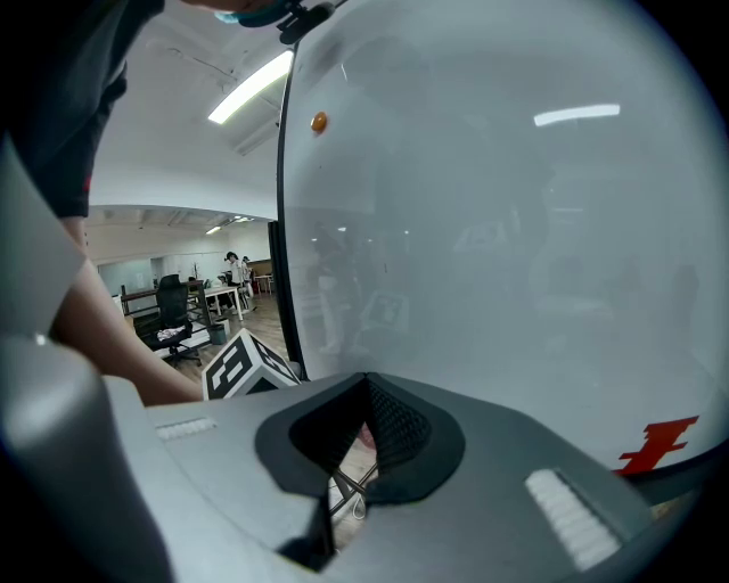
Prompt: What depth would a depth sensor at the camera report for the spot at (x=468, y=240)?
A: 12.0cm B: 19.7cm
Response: A

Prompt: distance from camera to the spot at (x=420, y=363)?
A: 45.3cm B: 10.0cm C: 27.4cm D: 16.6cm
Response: D

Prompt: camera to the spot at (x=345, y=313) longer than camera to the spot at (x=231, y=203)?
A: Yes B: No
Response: B

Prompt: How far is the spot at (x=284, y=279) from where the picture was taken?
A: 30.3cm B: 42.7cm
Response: A

